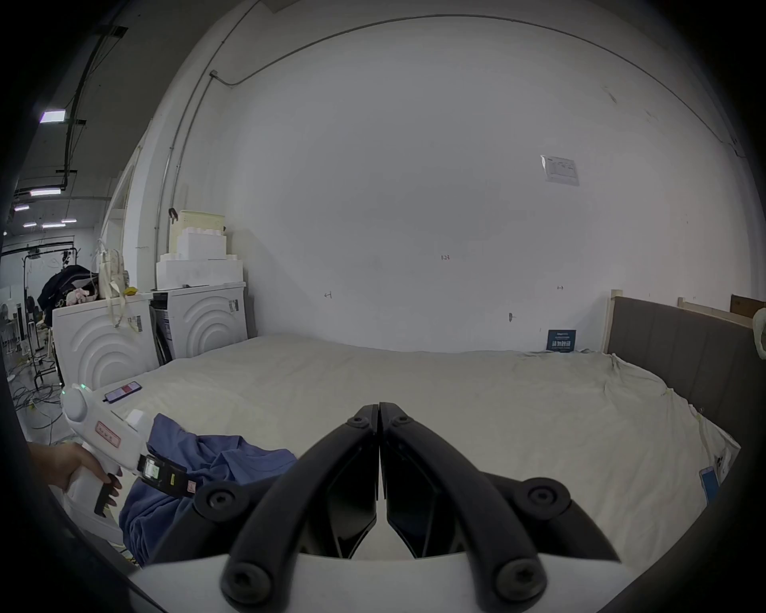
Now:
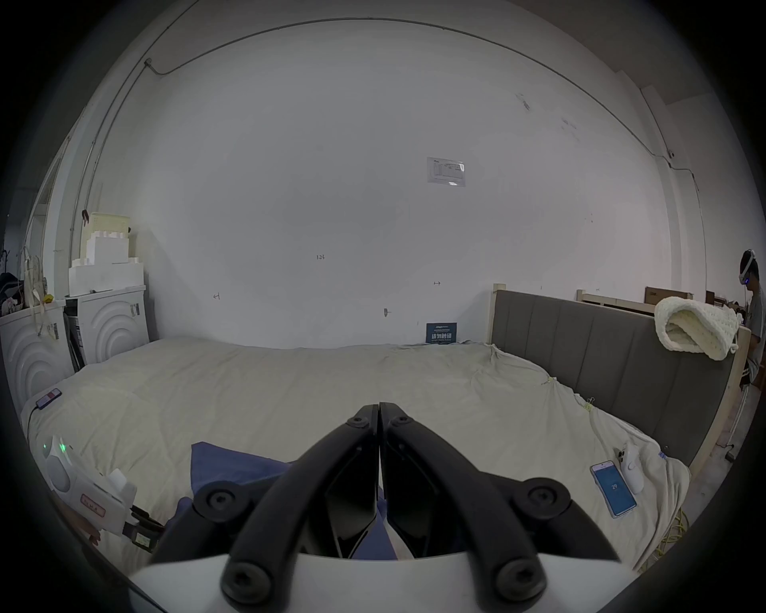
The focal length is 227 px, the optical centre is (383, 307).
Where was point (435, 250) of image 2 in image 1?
[558, 252]
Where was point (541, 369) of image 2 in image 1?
[660, 380]
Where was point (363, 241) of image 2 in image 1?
[488, 241]
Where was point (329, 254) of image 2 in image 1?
[454, 254]
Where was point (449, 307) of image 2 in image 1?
[569, 313]
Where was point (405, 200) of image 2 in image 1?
[526, 199]
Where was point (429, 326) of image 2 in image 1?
[550, 333]
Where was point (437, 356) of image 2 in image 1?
[564, 365]
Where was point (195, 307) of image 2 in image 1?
[302, 304]
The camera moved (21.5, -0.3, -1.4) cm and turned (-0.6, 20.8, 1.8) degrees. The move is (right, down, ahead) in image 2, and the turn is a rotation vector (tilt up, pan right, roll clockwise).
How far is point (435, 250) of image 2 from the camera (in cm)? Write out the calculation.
In image 1: (558, 252)
Lens distortion: too large to triangulate
Estimated depth ≈ 115.9 cm
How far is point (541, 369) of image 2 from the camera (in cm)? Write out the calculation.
In image 1: (660, 380)
Lens distortion: too large to triangulate
Estimated depth ≈ 67.5 cm
